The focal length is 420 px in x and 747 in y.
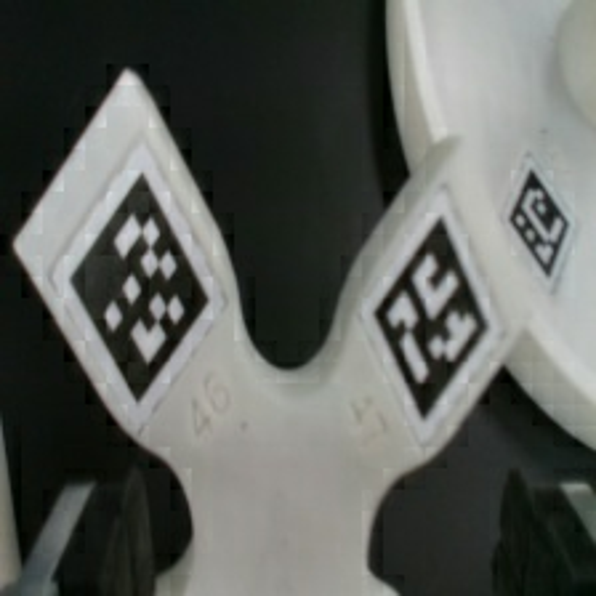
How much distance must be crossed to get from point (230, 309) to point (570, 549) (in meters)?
0.067

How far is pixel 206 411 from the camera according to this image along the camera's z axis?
9.1 centimetres

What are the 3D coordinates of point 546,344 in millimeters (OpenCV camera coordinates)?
(82, 10, 142)

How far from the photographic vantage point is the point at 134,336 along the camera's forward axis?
8.7 centimetres

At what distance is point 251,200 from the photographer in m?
0.156

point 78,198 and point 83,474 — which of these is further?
point 83,474

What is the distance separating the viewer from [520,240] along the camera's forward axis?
165mm

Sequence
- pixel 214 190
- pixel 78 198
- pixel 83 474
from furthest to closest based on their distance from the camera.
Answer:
pixel 214 190, pixel 83 474, pixel 78 198

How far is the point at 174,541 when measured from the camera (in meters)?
0.128

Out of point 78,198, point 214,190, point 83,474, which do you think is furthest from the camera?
point 214,190

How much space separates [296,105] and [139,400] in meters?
0.101

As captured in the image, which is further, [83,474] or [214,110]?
[214,110]

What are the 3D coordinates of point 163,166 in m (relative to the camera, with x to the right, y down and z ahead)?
(-0.028, -0.014, 0.085)

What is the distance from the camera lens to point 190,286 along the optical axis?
8.7 cm

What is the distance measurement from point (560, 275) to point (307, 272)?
0.099 meters

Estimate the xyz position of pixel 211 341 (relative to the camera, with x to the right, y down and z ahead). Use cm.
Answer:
(-1.9, 0.6, 8.9)

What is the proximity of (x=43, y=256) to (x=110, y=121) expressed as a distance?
0.066ft

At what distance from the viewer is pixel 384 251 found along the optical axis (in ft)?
0.310

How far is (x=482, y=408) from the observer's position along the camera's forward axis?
15.3 cm

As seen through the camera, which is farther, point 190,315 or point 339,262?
point 339,262

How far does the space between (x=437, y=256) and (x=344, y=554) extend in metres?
0.044

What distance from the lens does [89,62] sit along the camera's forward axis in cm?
15.7
